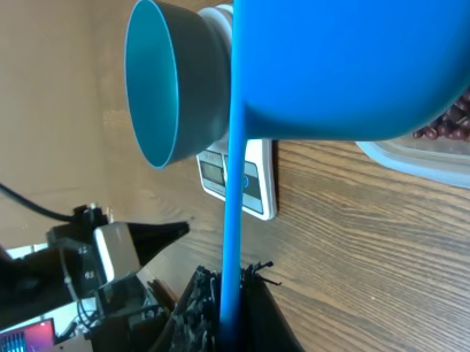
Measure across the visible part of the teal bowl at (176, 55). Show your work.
Physical span ≈ 13.6 cm
Opposite edges: (177, 7), (177, 160)
Apparent span = 160 - 7 = 153 px
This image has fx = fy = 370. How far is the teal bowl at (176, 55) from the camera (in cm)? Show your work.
Distance = focal length * physical span / apparent span = 370 * 13.6 / 153 = 32.9 cm
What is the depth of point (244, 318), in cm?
7.0
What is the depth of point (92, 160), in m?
1.042
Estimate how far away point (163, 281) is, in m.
0.755
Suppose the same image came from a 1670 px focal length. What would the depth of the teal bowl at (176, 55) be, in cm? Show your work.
Distance = focal length * physical span / apparent span = 1670 * 13.6 / 153 = 148.4 cm
